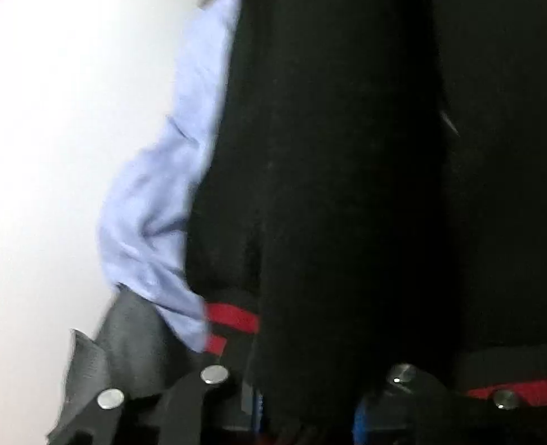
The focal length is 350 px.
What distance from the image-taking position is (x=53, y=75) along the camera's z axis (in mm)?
803

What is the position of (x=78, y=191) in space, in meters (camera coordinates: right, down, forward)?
(-0.533, -0.085, 0.818)

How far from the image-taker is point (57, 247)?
76.7 cm

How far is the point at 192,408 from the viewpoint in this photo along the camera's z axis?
76mm

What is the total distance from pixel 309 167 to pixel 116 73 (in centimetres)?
105.4

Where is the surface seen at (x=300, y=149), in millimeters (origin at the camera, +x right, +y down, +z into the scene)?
(8, -22, 103)

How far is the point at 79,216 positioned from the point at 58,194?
8.7cm

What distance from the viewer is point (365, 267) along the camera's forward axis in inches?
3.76

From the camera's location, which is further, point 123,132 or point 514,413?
point 123,132

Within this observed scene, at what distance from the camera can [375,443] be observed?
7.2 centimetres

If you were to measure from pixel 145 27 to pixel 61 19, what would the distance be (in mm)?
311

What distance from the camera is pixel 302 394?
0.298 ft

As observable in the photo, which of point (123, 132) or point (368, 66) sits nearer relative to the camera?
point (368, 66)

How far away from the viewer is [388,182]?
0.326ft

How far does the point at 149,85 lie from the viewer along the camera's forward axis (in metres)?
0.97

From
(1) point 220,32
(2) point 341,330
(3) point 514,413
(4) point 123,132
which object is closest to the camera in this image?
(3) point 514,413

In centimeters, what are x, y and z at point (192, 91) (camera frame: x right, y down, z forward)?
(-15.9, -25.0, 61.3)

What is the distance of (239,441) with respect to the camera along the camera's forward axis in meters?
0.08

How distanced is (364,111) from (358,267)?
48 millimetres

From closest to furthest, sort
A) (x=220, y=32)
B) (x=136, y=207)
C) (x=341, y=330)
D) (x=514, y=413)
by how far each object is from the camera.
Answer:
1. (x=514, y=413)
2. (x=341, y=330)
3. (x=136, y=207)
4. (x=220, y=32)

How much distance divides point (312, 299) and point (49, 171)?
939 mm

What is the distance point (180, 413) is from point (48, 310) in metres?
0.88
